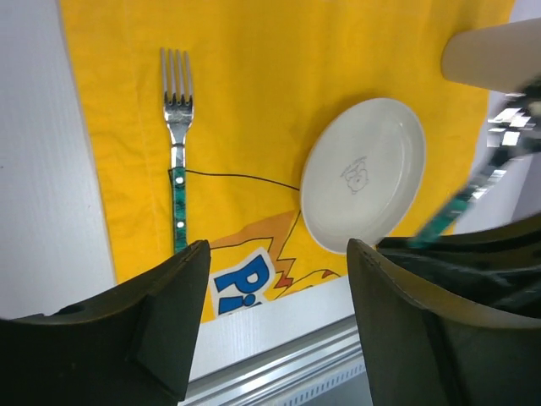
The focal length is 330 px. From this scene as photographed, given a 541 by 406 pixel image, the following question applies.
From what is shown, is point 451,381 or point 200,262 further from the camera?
point 200,262

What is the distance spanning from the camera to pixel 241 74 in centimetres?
30.6

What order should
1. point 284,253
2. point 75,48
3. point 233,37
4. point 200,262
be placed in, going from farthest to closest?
1. point 284,253
2. point 233,37
3. point 75,48
4. point 200,262

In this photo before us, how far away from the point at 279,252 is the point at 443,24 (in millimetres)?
347

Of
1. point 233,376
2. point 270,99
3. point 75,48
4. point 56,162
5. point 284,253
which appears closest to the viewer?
point 75,48

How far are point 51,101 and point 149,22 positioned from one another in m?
0.095

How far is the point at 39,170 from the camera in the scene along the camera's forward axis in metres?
0.258

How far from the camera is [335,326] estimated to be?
535mm

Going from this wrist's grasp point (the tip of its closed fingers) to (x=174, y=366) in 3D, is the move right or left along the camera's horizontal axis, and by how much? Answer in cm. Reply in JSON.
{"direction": "left", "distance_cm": 3.2}

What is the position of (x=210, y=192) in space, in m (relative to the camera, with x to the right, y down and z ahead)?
(-0.066, -0.011, 0.334)

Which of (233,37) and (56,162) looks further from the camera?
(233,37)

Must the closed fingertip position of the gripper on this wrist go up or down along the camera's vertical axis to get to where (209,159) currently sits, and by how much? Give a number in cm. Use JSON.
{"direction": "up", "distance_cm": 6.2}

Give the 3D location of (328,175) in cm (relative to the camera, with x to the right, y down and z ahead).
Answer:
(6.4, -3.4, 39.7)

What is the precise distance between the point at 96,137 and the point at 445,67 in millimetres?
422

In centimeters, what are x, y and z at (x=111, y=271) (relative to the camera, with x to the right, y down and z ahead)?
(-15.8, 6.6, 31.7)

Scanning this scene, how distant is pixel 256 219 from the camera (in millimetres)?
375

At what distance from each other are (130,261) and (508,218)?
748 millimetres

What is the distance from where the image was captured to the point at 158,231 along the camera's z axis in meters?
0.324

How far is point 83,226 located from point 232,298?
0.190m

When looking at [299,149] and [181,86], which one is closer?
[181,86]

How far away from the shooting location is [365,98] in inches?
15.21

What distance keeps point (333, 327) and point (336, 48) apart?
411 millimetres

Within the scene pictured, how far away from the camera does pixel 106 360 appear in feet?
0.203

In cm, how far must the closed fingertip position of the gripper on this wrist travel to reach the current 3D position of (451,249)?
16.0

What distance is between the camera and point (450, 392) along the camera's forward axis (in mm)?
64

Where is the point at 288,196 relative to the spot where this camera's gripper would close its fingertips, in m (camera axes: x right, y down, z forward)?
(0.015, -0.027, 0.236)

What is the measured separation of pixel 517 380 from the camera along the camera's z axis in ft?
0.154
